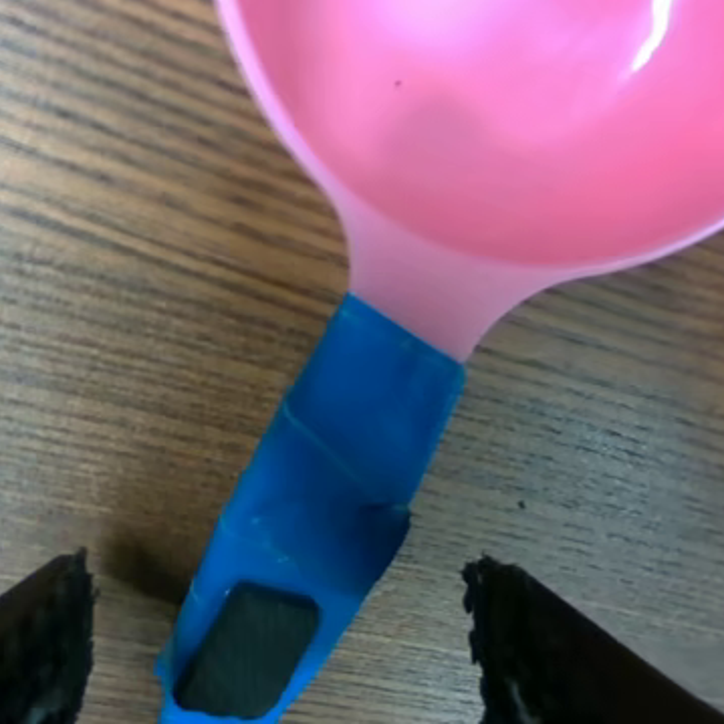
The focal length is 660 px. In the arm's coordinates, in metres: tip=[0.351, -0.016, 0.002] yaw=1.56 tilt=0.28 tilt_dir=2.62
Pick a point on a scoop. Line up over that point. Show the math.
Scoop: pixel (557, 119)
Spot straight below the gripper: (291, 594)
Error right in the picture ~ 0.039 m
Error up in the picture ~ 0.067 m
Picture right, in the arm's axes = (cos(yaw), sin(yaw)) = (cos(1.56), sin(1.56)) = (0.011, 1.000)
Picture up, in the arm's axes = (-sin(yaw), cos(yaw)) = (-1.000, 0.011)
Move = error right * picture right + error up * picture up = 0.039 * (0.011, 1.000) + 0.067 * (-1.000, 0.011) = (-0.067, 0.040) m
Goal = tip + move = (0.351, -0.016) + (-0.067, 0.040) = (0.284, 0.024) m
Length of the move = sqrt((-0.067)**2 + 0.040**2) = 0.078 m
Lined up already (within 0.02 m)? 0.078 >= 0.02, so no
